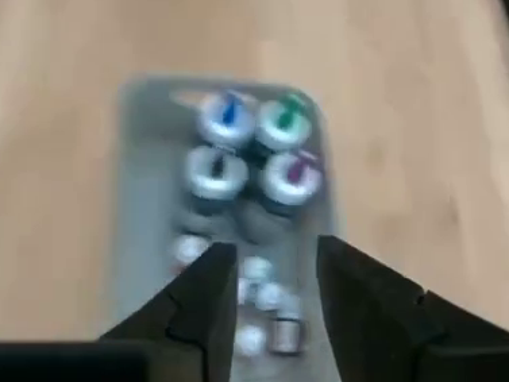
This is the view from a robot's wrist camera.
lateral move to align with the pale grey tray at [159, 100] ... 7 centimetres left
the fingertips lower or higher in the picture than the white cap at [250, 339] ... higher
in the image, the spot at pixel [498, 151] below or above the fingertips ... above
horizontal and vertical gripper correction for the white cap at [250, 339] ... 0 centimetres left / 15 centimetres down
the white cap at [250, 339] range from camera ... 30 centimetres
